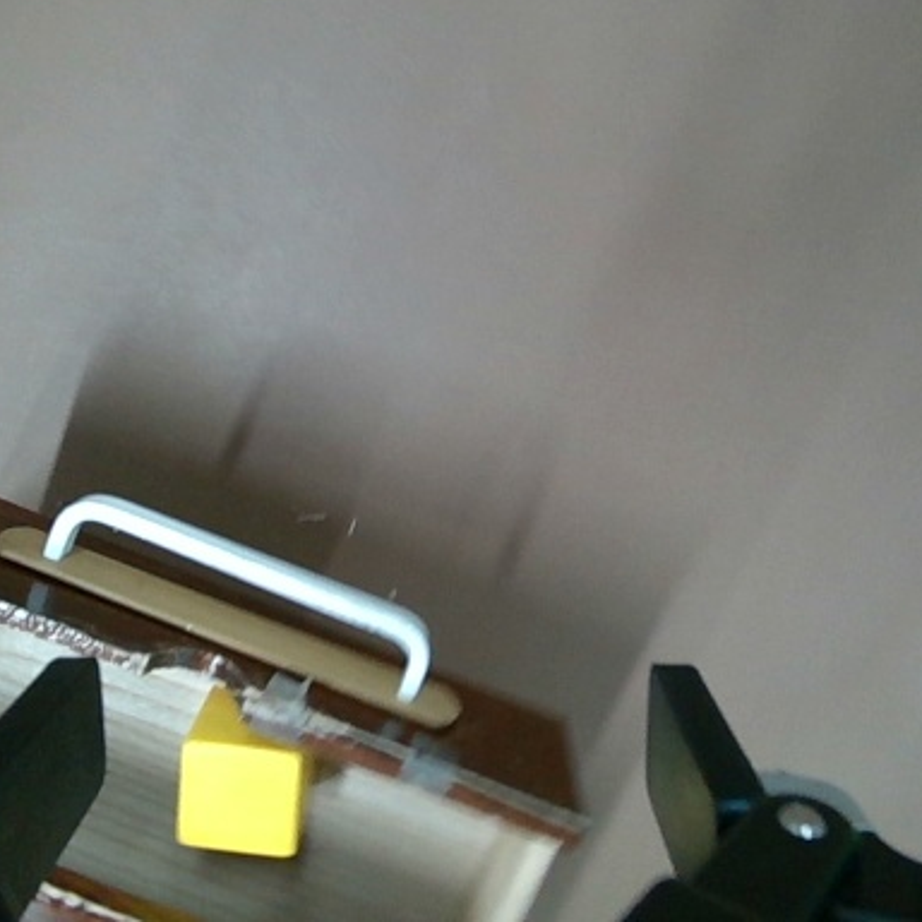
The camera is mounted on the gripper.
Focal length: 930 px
> What planar move lines the claw up with the block at pixel <243, 781>, no forward motion?
left 7.1 cm and down 14.4 cm
> How close are the fingertips to the handle at pixel <248, 575>, distance-wise?
approximately 23.5 cm
